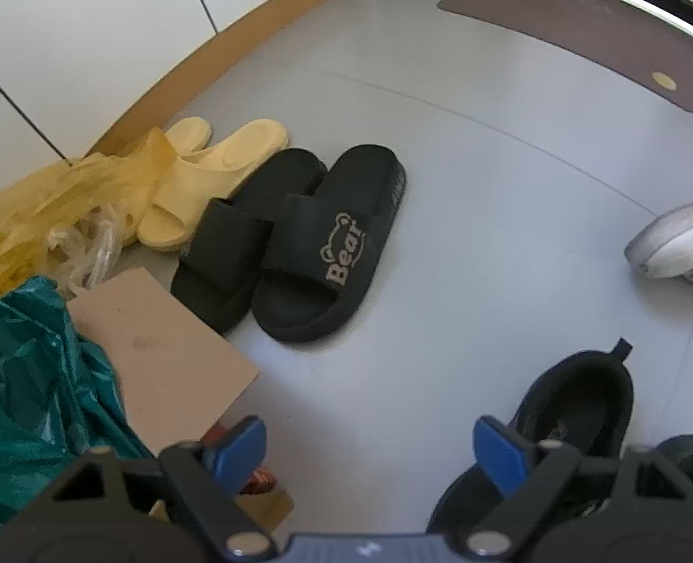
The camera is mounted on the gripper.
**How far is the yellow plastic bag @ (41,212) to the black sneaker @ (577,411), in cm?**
around 60.9 centimetres

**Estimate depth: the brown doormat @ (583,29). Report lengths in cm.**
around 65.7 centimetres

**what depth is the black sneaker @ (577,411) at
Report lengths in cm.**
around 32.7 centimetres

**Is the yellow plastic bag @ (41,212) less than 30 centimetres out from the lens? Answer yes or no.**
no

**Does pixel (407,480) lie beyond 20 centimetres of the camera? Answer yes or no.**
yes

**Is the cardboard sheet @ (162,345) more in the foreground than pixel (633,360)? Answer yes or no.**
yes

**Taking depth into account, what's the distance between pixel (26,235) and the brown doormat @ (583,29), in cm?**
around 104.2 centimetres

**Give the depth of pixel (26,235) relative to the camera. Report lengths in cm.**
around 36.8 centimetres

